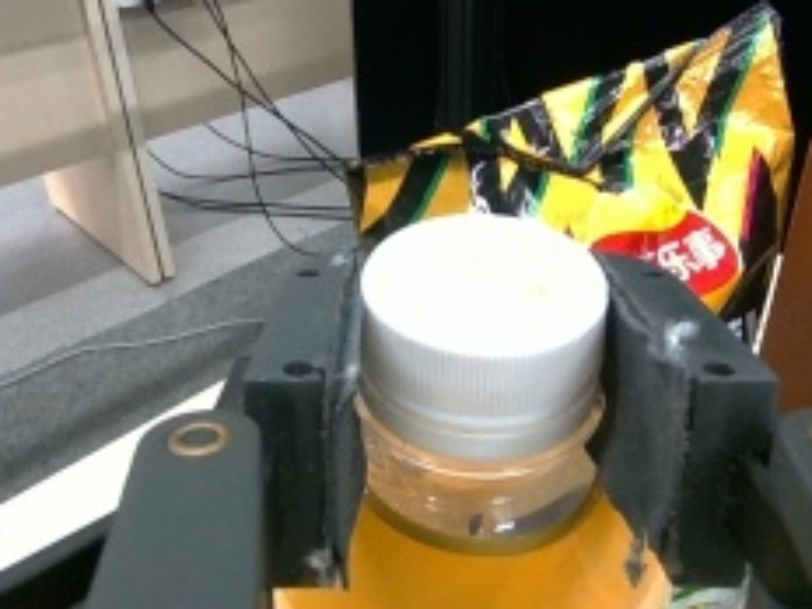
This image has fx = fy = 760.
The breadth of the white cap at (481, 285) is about 26 mm.
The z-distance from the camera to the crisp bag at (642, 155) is 242 mm.
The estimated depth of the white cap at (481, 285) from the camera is 91 mm.
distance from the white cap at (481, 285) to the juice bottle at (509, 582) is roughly 35 mm
